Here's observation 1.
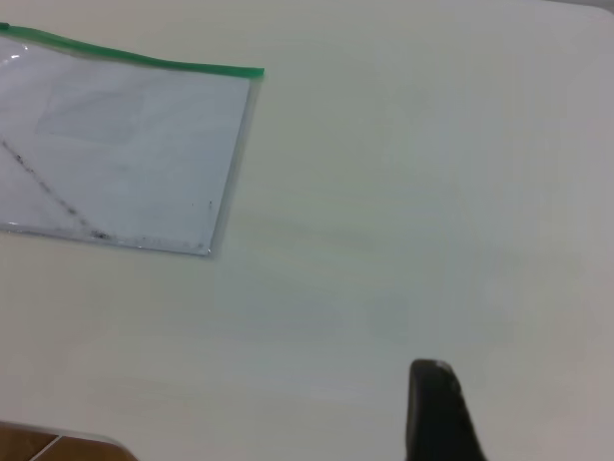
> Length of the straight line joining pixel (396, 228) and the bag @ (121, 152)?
277 mm
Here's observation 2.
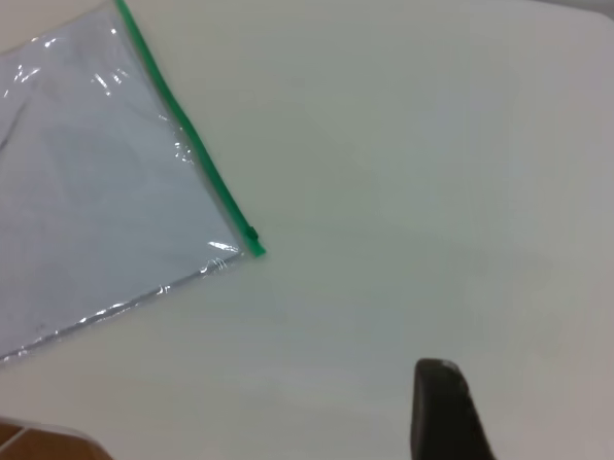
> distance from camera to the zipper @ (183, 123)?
604 mm
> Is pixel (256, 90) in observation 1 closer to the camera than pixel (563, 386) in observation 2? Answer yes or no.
no
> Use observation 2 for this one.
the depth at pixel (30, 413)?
452 mm
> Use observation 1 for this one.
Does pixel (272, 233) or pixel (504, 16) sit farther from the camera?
pixel (504, 16)
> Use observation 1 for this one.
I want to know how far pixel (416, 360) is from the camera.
490 mm
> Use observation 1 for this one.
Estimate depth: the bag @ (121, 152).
598 mm
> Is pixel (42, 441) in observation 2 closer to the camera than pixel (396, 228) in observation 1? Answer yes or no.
yes
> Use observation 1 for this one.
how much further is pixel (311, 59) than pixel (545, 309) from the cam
160 mm
